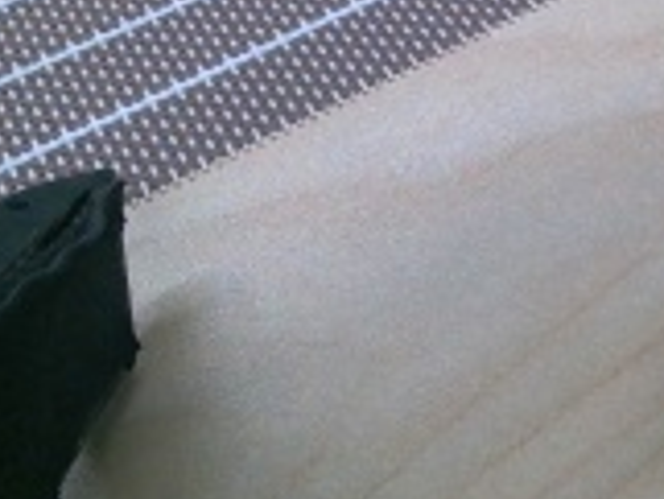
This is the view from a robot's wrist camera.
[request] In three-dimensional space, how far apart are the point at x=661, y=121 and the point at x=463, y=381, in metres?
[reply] I get 0.043 m.
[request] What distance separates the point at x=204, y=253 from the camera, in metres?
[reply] That's 0.108 m.
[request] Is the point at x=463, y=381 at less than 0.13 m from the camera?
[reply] yes
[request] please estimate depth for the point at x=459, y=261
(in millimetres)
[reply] 105 mm from the camera.
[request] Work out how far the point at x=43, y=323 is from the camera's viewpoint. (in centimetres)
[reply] That's 7.7 cm.
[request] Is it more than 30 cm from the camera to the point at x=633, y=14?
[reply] no
